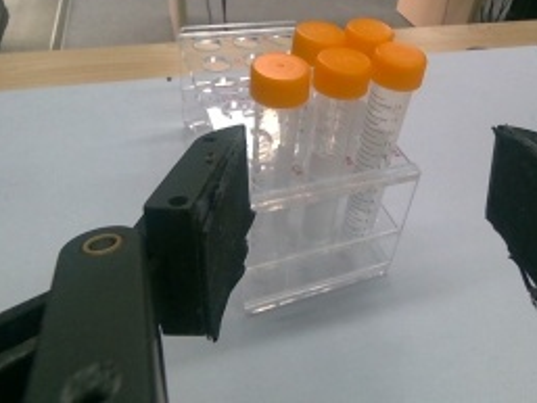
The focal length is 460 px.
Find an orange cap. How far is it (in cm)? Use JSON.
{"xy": [278, 72], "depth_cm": 15.5}
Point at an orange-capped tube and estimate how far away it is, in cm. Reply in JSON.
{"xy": [318, 34], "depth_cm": 18.0}
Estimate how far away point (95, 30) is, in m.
1.835
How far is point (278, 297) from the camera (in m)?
0.220
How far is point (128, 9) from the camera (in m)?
2.025
